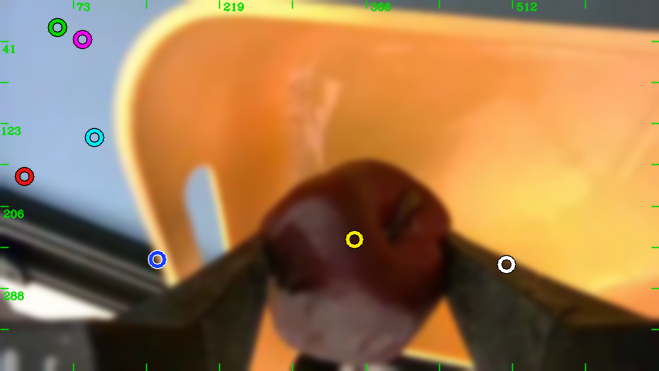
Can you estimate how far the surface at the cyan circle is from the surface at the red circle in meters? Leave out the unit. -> 0.078
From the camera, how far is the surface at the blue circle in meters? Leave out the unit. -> 0.234
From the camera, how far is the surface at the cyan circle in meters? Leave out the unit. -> 0.186
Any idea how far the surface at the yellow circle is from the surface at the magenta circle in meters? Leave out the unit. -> 0.161
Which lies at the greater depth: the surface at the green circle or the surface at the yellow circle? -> surface at the green circle
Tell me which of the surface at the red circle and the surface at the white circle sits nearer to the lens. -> surface at the white circle
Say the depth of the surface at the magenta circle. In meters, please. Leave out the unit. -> 0.153
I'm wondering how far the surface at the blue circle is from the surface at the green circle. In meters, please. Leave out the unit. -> 0.149
